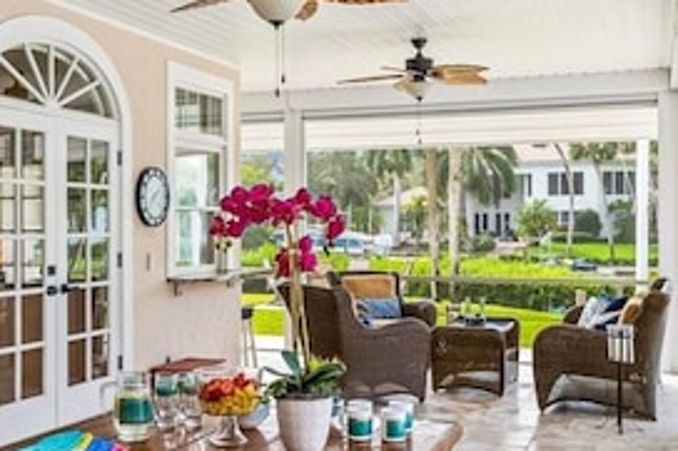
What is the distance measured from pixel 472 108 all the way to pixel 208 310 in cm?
342

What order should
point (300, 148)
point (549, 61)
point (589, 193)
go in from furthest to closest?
point (589, 193) → point (300, 148) → point (549, 61)

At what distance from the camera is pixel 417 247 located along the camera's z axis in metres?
11.7

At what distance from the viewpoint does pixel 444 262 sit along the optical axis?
11098mm

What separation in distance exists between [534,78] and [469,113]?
0.70 m

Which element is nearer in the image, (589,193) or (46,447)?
(46,447)

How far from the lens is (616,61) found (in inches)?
315

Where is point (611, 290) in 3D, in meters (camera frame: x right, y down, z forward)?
(2.60, 0.63, 9.10)

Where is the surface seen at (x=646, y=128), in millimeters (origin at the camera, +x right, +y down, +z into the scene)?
(2815, -893, 8777)

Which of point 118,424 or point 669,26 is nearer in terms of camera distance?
point 118,424

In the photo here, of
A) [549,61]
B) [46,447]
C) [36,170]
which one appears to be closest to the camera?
[46,447]

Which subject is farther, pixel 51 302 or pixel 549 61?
pixel 549 61

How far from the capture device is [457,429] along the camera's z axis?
2.91 m

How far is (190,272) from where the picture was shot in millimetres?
6882

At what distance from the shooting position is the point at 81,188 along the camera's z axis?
5.73 metres

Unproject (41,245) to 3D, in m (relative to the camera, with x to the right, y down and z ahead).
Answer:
(-1.77, 0.12, 5.35)

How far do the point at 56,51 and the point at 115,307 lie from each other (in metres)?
1.73

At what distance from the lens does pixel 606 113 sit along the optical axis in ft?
29.0

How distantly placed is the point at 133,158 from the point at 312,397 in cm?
415

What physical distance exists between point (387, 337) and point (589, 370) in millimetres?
1368

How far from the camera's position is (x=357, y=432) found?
2.64 m

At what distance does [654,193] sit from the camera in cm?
907

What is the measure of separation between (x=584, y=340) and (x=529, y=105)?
3.09m
